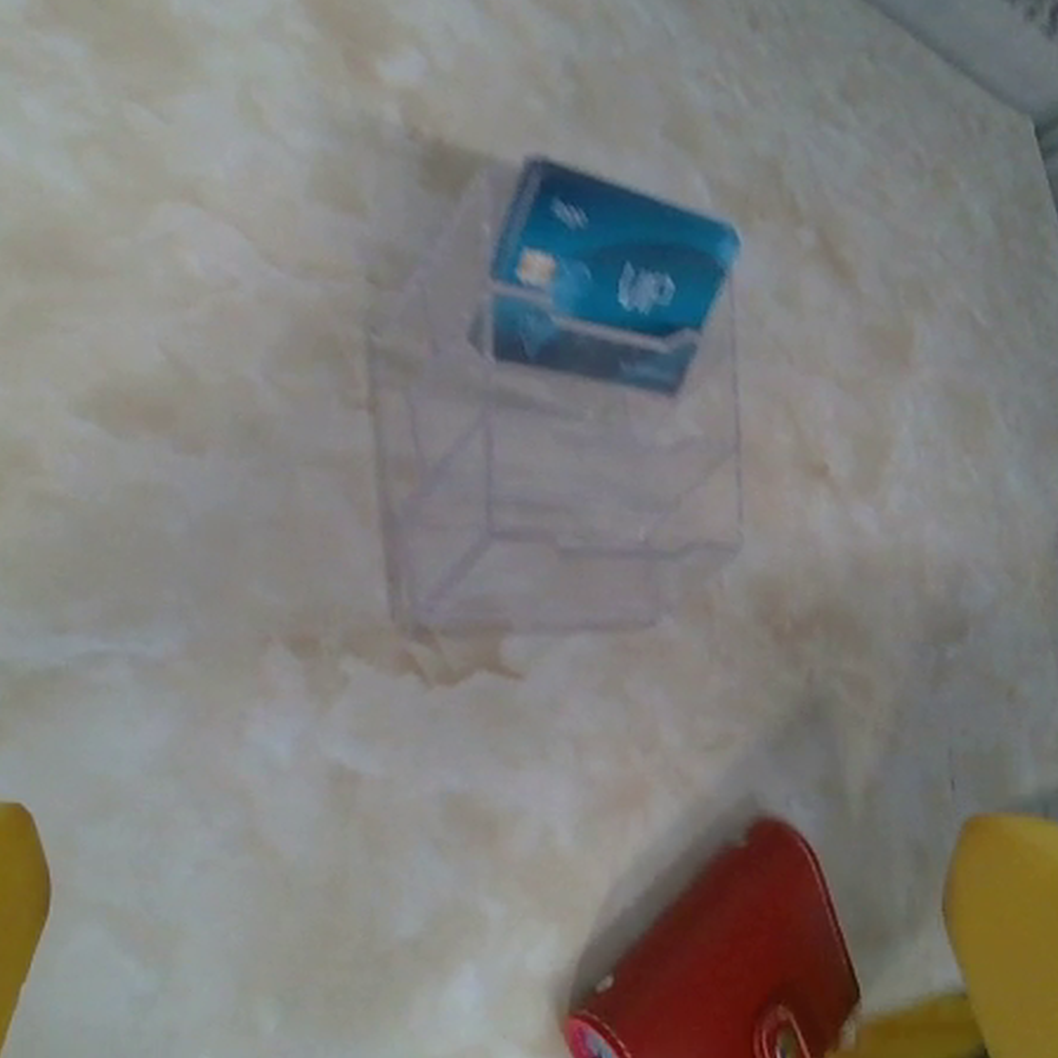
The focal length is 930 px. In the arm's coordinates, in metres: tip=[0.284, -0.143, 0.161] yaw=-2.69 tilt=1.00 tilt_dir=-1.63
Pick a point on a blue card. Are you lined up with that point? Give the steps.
Blue card: at (610, 275)
Going straight down, the gripper lands at: (83, 864)
Gap right in the image ≈ 0.108 m
Gap up in the image ≈ 0.167 m
Image right, in the arm's axes = (cos(yaw), sin(yaw)) = (cos(-2.69), sin(-2.69)) = (-0.900, -0.436)
Image up, in the arm's axes = (-sin(yaw), cos(yaw)) = (0.436, -0.900)
Move = gap right * image right + gap up * image up = 0.108 * (-0.900, -0.436) + 0.167 * (0.436, -0.900) = (-0.024, -0.197) m
New position = tip + move = (0.284, -0.143) + (-0.024, -0.197) = (0.260, -0.340) m
Distance to move = sqrt((-0.024)^2 + (-0.197)^2) = 0.198 m
Lined up (within 0.02 m)? 0.198 >= 0.02, so no
